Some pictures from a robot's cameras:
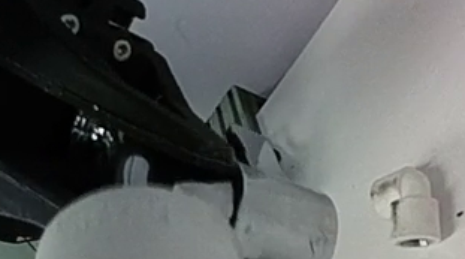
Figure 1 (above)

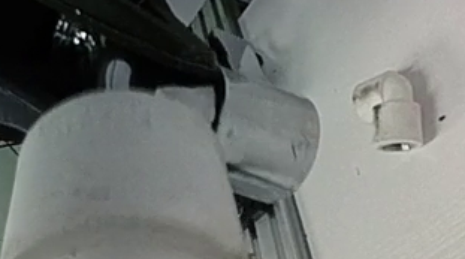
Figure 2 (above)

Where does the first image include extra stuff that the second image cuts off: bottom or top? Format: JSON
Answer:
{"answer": "top"}
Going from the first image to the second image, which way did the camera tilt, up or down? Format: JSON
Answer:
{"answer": "down"}
